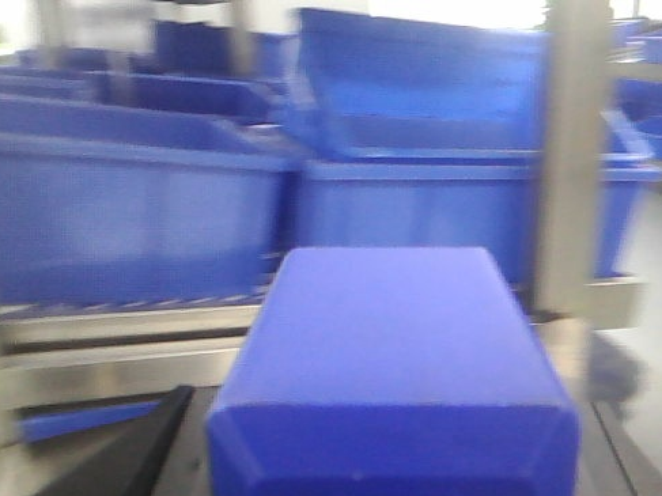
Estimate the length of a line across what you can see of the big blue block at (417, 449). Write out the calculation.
Actual size ≈ 4.3 cm
Endpoints: (210, 449), (578, 449)
Size in the image = 578 - 210 = 368 px
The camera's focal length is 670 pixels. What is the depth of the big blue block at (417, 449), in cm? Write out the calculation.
Depth = focal length * actual size / size in the image = 670 * 4.3 / 368 = 7.8 cm
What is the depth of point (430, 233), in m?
0.737
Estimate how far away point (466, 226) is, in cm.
75.0
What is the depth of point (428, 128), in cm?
101.2
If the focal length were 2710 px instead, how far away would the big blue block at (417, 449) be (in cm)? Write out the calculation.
Depth = focal length * actual size / size in the image = 2710 * 4.3 / 368 = 31.7 cm
